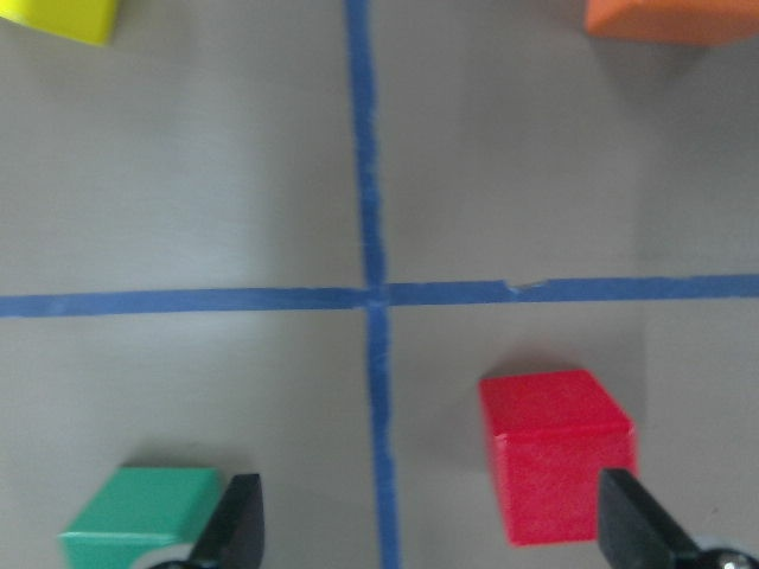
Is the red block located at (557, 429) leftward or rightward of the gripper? Right
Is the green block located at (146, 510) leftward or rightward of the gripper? Left
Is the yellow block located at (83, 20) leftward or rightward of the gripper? Left
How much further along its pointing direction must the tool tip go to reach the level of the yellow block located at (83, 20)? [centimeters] 4.8 cm
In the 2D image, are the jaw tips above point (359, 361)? No
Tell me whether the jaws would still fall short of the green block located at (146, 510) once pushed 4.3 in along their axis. No
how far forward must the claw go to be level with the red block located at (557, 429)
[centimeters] 3.6 cm
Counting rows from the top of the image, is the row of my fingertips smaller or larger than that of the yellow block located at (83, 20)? Larger
